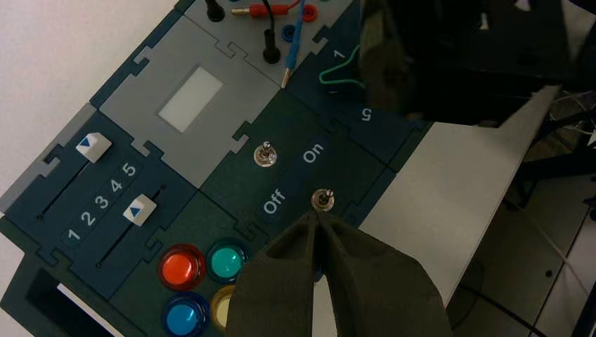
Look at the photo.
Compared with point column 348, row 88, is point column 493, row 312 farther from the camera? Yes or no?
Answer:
Yes
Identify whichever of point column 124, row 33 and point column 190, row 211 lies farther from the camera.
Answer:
Point column 124, row 33
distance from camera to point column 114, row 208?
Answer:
22.5 centimeters
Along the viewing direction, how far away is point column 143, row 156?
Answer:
23.0 centimeters
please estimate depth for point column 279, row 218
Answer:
22.3 centimeters
